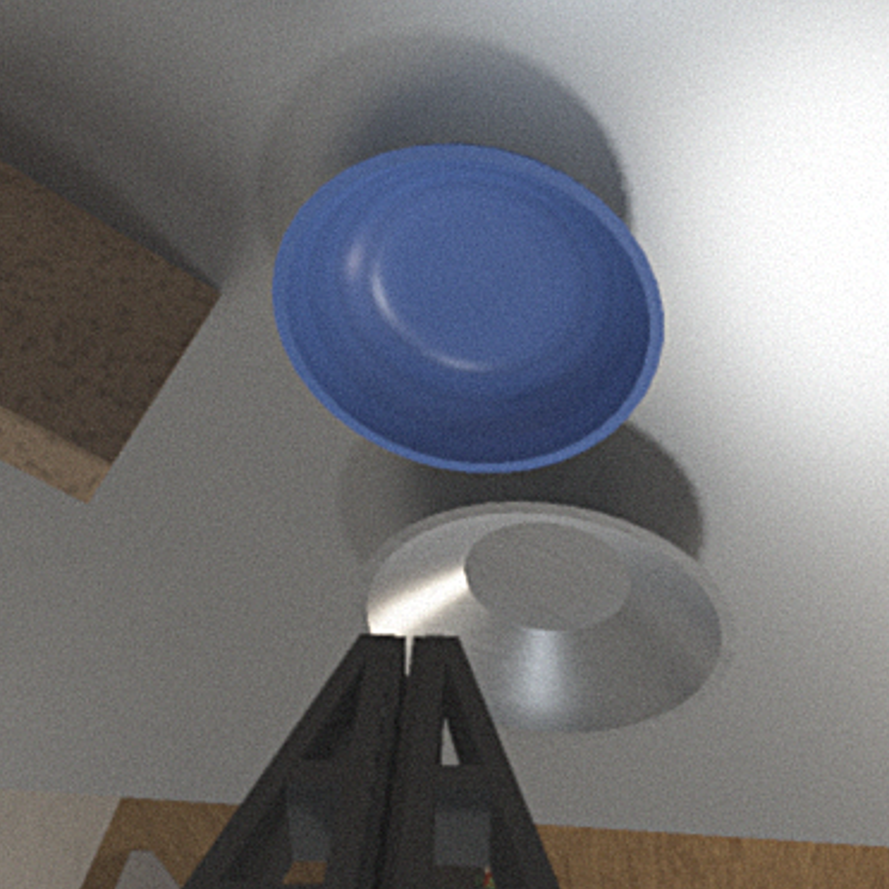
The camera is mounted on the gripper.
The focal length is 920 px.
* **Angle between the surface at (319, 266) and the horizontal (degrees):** 55°
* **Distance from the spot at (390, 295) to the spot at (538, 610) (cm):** 11.9 centimetres
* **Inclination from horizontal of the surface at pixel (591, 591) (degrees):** 0°
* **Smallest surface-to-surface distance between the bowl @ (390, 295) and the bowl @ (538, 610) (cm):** 0.8 centimetres
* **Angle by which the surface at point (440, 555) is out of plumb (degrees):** 52°
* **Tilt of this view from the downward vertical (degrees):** 44°
